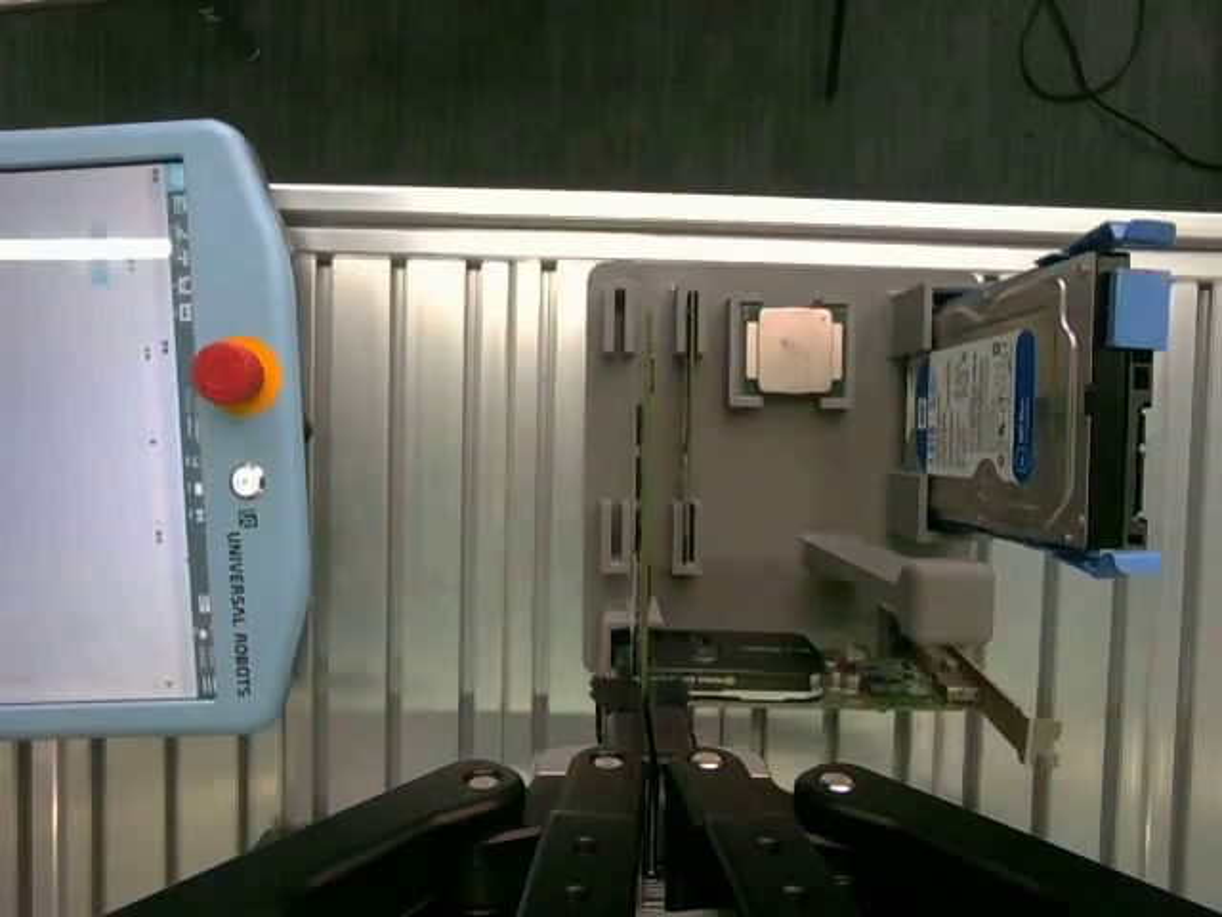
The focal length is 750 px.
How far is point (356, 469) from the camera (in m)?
0.400
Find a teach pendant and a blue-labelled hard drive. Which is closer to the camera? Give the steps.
Teach pendant: at (132, 421), depth ≈ 36.2 cm
Blue-labelled hard drive: at (1001, 421), depth ≈ 30.1 cm
Depths: 30.1 < 36.2
Closer: blue-labelled hard drive
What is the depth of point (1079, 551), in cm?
26.3
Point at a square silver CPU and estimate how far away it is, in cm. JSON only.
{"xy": [800, 354], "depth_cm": 38.2}
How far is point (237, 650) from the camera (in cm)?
35.9
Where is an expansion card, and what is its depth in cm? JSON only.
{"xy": [919, 677], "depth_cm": 35.3}
